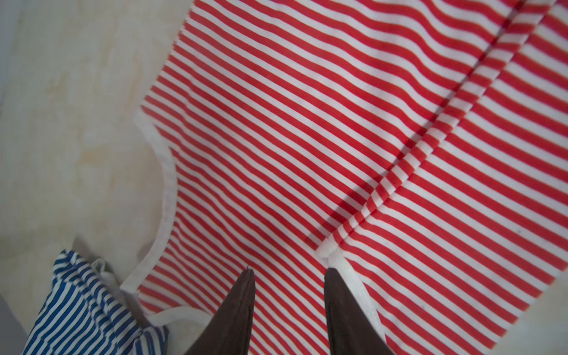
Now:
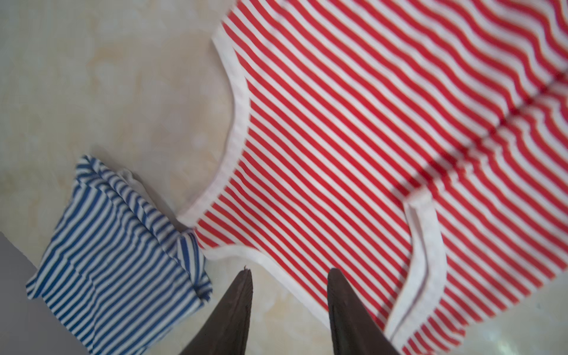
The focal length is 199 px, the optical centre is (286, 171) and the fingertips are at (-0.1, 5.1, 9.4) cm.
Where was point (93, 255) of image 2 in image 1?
[69, 340]
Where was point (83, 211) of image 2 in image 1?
[60, 300]
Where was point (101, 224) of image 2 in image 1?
[75, 313]
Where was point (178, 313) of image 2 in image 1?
out of view
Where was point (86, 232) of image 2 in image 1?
[63, 319]
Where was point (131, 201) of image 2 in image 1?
[99, 296]
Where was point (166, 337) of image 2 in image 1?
out of view
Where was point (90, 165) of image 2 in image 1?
[68, 259]
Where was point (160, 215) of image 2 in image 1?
[124, 311]
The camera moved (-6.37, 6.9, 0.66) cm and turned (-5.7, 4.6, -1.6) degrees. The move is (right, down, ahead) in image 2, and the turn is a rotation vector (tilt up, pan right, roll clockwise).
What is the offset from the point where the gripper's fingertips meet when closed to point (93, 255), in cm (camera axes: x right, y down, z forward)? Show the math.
In image 1: (69, 340)
Lens distortion: small, but non-square pixels can throw off triangulation
Estimated depth: about 22.0 cm
Right of the camera: about -21.4 cm
Down from the camera: about 8.7 cm
From the fingertips = (right, down, depth) - fingertips = (-21.4, 8.7, 22.0) - (-0.1, 5.1, 9.4) = (-21.3, 3.6, 12.6) cm
Between the fingers? no
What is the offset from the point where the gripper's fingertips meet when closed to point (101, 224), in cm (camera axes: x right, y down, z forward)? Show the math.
In image 1: (75, 313)
Lens distortion: small, but non-square pixels can throw off triangulation
Estimated depth: about 21.0 cm
Right of the camera: about -19.6 cm
Down from the camera: about 5.3 cm
From the fingertips = (right, down, depth) - fingertips = (-19.6, 5.3, 21.0) - (-0.1, 5.1, 9.4) = (-19.5, 0.2, 11.6) cm
Between the fingers? no
